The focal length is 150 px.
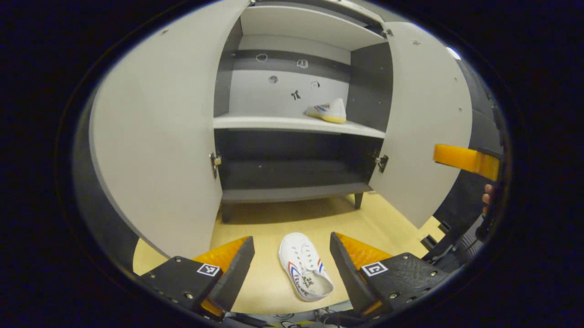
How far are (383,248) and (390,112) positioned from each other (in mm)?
470

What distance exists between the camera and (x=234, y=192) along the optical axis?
1.158ft

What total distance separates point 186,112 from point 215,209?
8.83 inches

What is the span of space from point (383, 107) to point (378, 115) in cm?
3.9

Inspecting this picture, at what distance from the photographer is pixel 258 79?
42.6 cm

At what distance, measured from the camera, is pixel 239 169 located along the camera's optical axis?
46.6 cm

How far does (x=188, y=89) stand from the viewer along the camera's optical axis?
125mm

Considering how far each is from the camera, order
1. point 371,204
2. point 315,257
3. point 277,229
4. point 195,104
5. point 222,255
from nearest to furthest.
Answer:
point 222,255 → point 195,104 → point 315,257 → point 277,229 → point 371,204

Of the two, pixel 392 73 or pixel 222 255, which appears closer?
pixel 222 255

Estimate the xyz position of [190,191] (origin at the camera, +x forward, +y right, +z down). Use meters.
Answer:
(0.167, -0.142, 0.041)

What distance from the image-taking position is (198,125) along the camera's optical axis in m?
0.185

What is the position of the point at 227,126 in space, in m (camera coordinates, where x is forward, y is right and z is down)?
(0.259, -0.127, -0.088)

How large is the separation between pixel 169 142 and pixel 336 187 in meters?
0.413

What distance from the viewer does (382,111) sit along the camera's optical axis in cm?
37.7

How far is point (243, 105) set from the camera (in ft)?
1.510

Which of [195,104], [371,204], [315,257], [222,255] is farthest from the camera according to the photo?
[371,204]

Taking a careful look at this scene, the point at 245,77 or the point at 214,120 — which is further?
the point at 245,77

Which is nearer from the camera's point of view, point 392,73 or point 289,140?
point 392,73

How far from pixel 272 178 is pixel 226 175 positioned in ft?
0.483

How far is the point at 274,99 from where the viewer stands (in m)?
0.477

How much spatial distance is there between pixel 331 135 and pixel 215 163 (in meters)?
0.469

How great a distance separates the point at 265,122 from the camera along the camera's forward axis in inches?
10.60

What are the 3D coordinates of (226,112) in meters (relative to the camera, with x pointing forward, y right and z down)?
(0.410, -0.213, -0.196)
